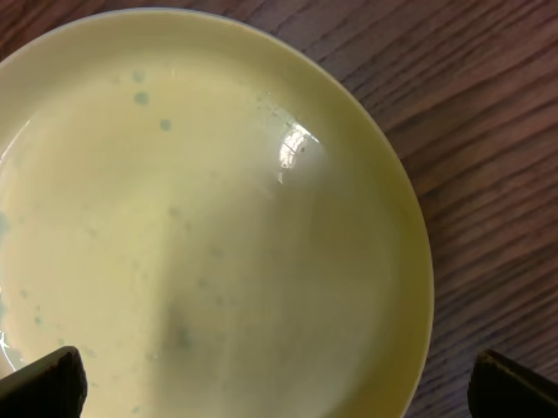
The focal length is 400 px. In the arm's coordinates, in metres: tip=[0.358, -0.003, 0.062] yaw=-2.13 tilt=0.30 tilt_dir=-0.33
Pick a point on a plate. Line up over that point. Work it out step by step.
Plate: pixel (169, 224)
Going straight down, the gripper lands at: (286, 289)
Gap right in the picture ~ -0.046 m
Gap up in the picture ~ 0.025 m
Picture right, in the arm's axes = (cos(yaw), sin(yaw)) = (cos(-2.13), sin(-2.13)) = (-0.531, -0.848)
Picture up, in the arm's axes = (-sin(yaw), cos(yaw)) = (0.848, -0.531)
Move = gap right * picture right + gap up * picture up = -0.046 * (-0.531, -0.848) + 0.025 * (0.848, -0.531) = (0.046, 0.026) m
Target = tip + move = (0.358, -0.003) + (0.046, 0.026) = (0.404, 0.023) m
Length of the move = sqrt(0.046**2 + 0.026**2) = 0.053 m
Already lined up (within 0.02 m)? 0.053 >= 0.02, so no
